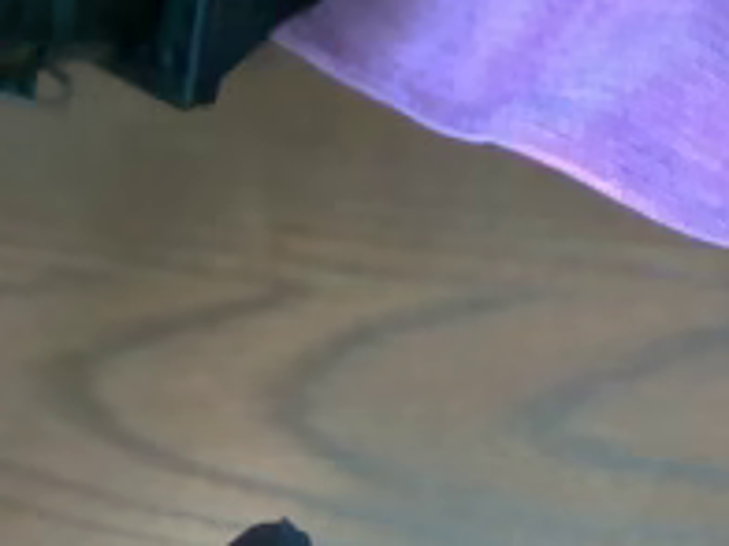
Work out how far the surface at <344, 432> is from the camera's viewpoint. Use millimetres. about 451 mm
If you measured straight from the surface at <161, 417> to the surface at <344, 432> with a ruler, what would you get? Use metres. about 0.076 m
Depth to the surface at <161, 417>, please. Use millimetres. about 486 mm
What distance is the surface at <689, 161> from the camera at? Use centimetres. about 41.9 cm
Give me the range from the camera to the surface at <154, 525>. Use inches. about 18.7 in
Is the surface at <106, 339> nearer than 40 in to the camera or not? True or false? true
